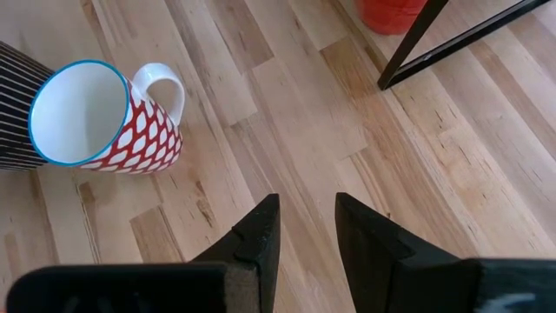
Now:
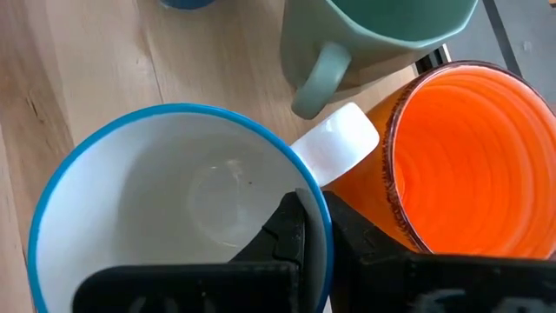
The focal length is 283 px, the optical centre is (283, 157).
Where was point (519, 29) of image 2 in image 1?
out of view
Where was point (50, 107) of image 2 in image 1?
out of view
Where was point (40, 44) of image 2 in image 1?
out of view
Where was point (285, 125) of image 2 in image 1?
out of view
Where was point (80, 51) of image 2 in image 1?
out of view
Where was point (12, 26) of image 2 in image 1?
out of view
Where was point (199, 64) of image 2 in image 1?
out of view
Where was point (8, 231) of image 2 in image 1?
[207, 15]
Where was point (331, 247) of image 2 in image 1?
on the gripper
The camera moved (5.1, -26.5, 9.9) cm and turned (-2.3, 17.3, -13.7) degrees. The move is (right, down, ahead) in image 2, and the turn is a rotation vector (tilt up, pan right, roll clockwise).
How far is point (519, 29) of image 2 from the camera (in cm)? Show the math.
Same point in image 1: out of view, so can't triangulate
Estimated depth ≈ 145.7 cm
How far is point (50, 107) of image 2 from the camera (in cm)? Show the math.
Same point in image 1: out of view, so can't triangulate
Estimated depth ≈ 21.4 cm
